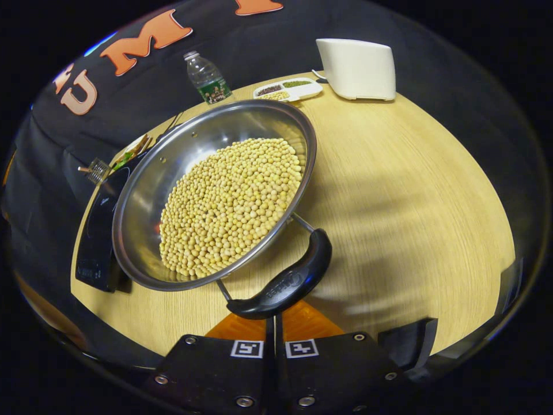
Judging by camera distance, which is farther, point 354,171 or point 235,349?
point 354,171

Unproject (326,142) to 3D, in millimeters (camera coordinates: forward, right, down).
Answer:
(232, 67, -98)

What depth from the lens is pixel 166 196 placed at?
247 mm

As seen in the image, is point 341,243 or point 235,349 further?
point 341,243

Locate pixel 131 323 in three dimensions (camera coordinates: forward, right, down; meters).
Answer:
(0.158, -0.207, 0.183)

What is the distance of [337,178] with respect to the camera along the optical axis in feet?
0.65

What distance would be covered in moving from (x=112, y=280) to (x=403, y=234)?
1.198 ft

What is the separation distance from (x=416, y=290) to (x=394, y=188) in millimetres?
118

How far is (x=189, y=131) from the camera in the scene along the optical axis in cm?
24.4

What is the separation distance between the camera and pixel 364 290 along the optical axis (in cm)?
13.2

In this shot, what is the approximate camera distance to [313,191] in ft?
0.65

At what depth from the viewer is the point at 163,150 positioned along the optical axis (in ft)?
0.78

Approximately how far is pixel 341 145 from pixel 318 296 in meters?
0.20

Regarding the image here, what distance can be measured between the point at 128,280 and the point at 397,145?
442 mm

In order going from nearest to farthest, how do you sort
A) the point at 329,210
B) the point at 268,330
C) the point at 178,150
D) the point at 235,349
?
the point at 235,349 < the point at 268,330 < the point at 329,210 < the point at 178,150

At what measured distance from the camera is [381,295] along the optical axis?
0.413ft

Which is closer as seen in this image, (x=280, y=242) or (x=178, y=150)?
(x=280, y=242)

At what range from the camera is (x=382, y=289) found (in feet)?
0.42

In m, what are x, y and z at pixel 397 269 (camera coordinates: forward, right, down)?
(0.133, 0.107, 0.057)

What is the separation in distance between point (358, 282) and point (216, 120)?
0.921ft

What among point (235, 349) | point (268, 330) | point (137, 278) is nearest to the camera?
point (235, 349)

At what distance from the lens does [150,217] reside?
0.22 m

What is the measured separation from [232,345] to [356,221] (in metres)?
0.15
